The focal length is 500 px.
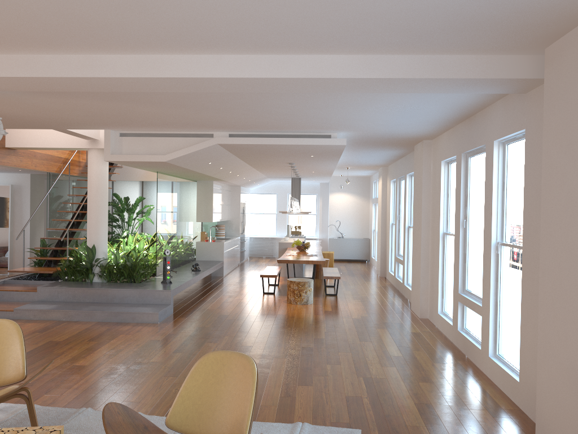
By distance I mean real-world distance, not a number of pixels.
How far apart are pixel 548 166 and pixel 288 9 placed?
2.08 metres

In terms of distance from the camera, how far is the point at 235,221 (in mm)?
14400

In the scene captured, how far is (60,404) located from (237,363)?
199cm

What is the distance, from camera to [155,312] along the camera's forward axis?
699cm

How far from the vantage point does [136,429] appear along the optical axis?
2.76m

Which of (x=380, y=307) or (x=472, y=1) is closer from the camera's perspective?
(x=472, y=1)

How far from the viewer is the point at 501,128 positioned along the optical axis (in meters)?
4.72

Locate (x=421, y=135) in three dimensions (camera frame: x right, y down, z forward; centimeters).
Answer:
(188, -116, 710)

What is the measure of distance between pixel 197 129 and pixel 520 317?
15.2ft

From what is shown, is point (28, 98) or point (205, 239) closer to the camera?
point (28, 98)

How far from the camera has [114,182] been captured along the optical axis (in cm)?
1269

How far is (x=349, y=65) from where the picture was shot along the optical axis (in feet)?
12.4

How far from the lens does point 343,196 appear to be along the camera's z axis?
1627 cm

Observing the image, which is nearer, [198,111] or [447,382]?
[447,382]

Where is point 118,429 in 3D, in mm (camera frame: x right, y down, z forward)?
(-910, 1130, 2668)

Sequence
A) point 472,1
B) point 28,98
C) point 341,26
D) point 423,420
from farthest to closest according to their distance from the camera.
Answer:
point 28,98 > point 423,420 > point 341,26 > point 472,1

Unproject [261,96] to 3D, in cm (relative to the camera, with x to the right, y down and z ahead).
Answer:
(-27, -116, 481)

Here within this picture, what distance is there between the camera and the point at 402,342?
6225mm

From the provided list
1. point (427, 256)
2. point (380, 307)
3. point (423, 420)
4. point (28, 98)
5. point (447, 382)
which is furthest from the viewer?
point (380, 307)

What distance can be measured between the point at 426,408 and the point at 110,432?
2607 mm

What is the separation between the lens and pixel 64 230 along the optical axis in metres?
9.47

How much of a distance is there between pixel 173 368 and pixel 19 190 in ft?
28.3

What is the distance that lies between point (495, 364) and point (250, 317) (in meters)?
3.71
